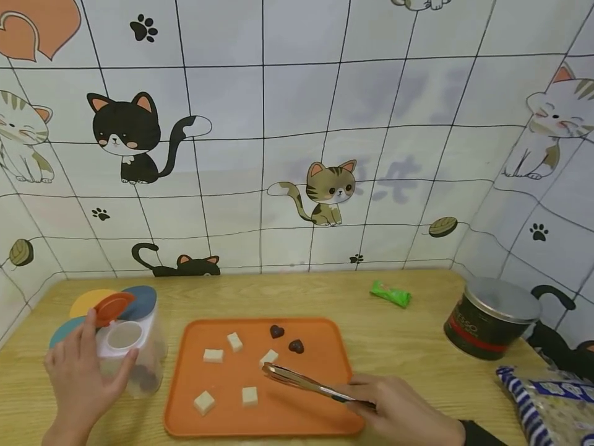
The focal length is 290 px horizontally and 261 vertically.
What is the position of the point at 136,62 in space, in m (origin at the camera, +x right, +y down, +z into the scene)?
(-0.230, -0.256, 0.395)

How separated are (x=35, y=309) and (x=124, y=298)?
0.371 meters

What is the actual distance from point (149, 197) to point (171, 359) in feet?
1.076

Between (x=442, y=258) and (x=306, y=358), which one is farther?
(x=442, y=258)

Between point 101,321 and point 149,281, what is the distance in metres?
0.328

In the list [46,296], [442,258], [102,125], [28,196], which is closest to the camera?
[102,125]

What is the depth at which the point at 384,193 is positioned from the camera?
66.5 centimetres

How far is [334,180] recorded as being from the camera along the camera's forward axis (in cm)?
61.6

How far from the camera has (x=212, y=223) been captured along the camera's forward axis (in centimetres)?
59.6

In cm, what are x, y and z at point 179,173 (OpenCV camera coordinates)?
(-20.9, -9.8, 50.0)

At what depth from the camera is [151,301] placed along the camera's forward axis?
1.410 ft

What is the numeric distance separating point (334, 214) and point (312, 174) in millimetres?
125

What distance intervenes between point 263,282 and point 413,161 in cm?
43.4

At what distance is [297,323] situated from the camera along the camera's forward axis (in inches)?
22.87

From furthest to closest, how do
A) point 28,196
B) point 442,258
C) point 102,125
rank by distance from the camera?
1. point 442,258
2. point 28,196
3. point 102,125

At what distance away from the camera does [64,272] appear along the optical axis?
62.5 cm

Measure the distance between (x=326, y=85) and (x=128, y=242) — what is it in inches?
20.19

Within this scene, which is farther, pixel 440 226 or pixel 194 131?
pixel 440 226

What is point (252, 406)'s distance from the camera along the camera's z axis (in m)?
0.440

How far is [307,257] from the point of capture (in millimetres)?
722

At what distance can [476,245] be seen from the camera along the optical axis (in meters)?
0.713

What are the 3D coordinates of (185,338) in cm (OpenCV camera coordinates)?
(-21.1, 24.3, 53.1)
